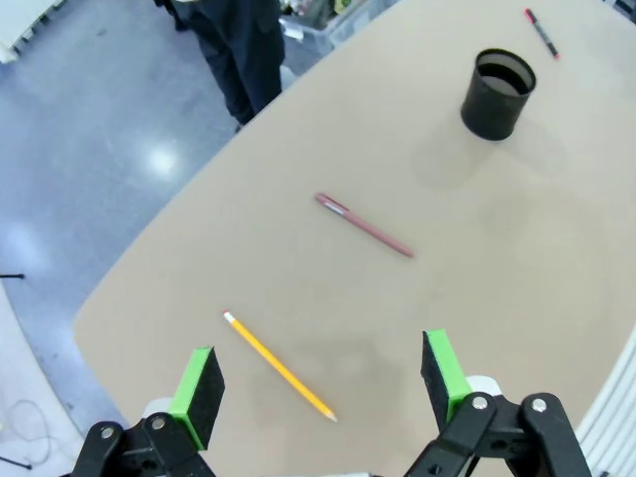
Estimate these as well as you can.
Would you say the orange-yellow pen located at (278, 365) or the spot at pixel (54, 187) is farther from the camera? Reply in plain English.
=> My answer is the spot at pixel (54, 187).
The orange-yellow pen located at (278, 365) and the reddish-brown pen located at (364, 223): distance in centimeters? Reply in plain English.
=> About 19.5 cm.
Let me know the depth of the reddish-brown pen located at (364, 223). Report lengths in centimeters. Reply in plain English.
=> Depth: 44.7 cm.
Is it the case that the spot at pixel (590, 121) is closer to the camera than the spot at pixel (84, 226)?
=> Yes.
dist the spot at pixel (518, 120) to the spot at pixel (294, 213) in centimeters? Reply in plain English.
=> My estimate is 35.1 cm.
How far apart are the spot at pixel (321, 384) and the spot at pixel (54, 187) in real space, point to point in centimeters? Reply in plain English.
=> Roughly 205.2 cm in a straight line.
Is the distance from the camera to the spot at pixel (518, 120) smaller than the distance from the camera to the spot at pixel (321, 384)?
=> No.
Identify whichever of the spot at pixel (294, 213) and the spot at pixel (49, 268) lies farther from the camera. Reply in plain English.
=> The spot at pixel (49, 268), by depth.
